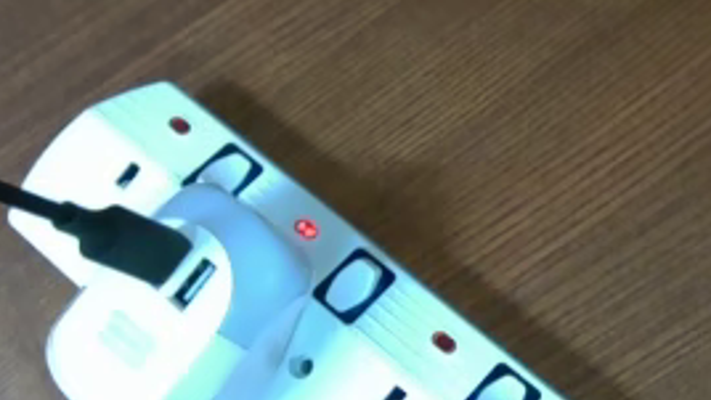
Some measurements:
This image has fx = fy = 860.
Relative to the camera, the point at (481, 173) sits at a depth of 26.9 centimetres.
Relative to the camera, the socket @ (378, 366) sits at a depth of 23.9 centimetres.
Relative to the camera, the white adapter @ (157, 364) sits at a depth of 22.2 centimetres.
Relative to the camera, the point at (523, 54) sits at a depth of 27.5 centimetres.
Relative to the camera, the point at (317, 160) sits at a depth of 28.8 centimetres.
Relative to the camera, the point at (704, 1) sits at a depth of 26.1 centimetres.
